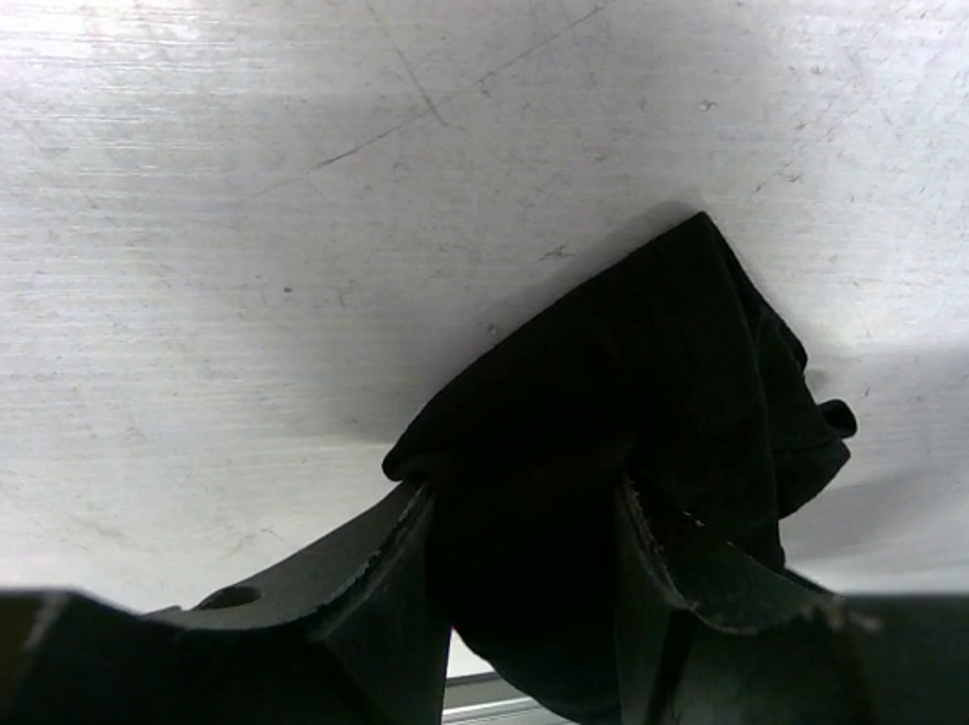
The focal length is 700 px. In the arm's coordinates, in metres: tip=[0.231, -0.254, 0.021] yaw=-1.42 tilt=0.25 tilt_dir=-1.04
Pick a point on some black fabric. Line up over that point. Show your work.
Black fabric: at (661, 373)
Where the gripper would land: (537, 459)
Gap right in the picture ≈ 0.023 m
Gap up in the picture ≈ 0.026 m
Picture right, in the arm's axes = (cos(yaw), sin(yaw)) = (cos(-1.42), sin(-1.42)) = (0.150, -0.989)
Picture up, in the arm's axes = (-sin(yaw), cos(yaw)) = (0.989, 0.150)
Move = gap right * picture right + gap up * picture up = 0.023 * (0.150, -0.989) + 0.026 * (0.989, 0.150) = (0.029, -0.019) m
New position = tip + move = (0.231, -0.254) + (0.029, -0.019) = (0.260, -0.273) m
Length of the move = sqrt(0.029^2 + (-0.019)^2) = 0.035 m
Already lined up (within 0.02 m)? 0.035 >= 0.02, so no
